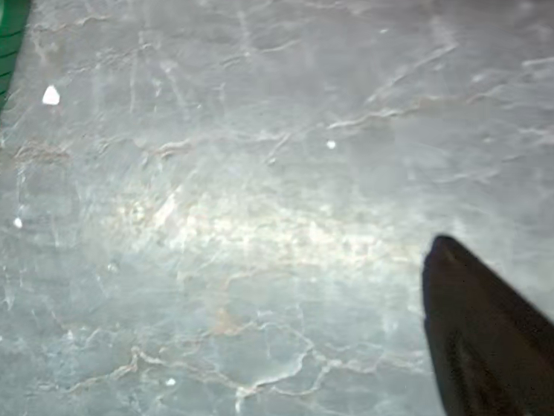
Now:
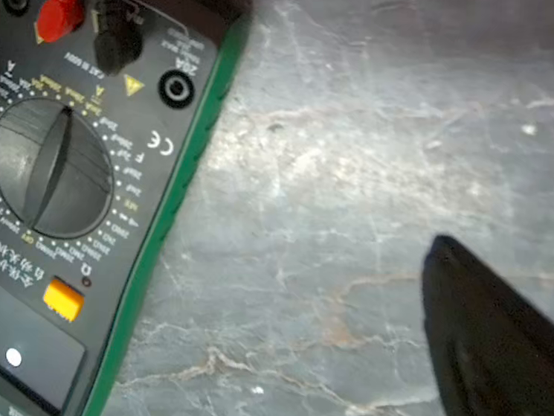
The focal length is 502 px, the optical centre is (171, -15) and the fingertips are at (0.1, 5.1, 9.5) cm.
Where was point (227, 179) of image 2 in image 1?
[138, 199]
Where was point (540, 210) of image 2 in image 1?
[346, 205]
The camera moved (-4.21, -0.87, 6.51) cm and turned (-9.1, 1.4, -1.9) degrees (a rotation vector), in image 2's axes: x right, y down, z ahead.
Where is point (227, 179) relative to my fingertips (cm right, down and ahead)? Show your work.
Same point in image 1: (138, 199)
Lens distortion: small
With the camera's turn undone = (138, 199) rotated by (9.1, -1.4, 1.9) degrees = (122, 109)
Shift in x = 122 − 227 = -105 px
Pixels from centre = 122 − 171 = -49 px
Depth = (focal length × move right − pixels from centre × move ahead) / shift = (502 × (-4.21) − (-49) × 6.51) / (-105) = (-2113.42 − (-318.99)) / (-105) = -1794.43 / (-105) = 17.1 cm
Right of the camera ≈ 1.9 cm
Down from the camera ≈ 6.1 cm
From the fingertips = (right, down, depth) − fingertips = (1.9, 6.1, 17.1) − (0.1, 5.1, 9.5) = (1.8, 1.0, 7.6) cm
Between the fingers? no
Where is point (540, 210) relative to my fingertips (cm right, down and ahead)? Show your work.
Same point in image 1: (346, 205)
Lens distortion: small
With the camera's turn undone = (346, 205) rotated by (9.1, -1.4, 1.9) degrees = (318, 119)
Shift in x = 318 − 540 = -222 px
Pixels from centre = 318 − 171 = 147 px
Depth = (focal length × move right − pixels from centre × move ahead) / shift = (502 × (-4.21) − 147 × 6.51) / (-222) = (-2113.42 − 956.97) / (-222) = -3070.39 / (-222) = 13.8 cm
Right of the camera ≈ 10.2 cm
Down from the camera ≈ 5.8 cm
From the fingertips = (right, down, depth) − fingertips = (10.2, 5.8, 13.8) − (0.1, 5.1, 9.5) = (10.1, 0.7, 4.3) cm
Between the fingers? no
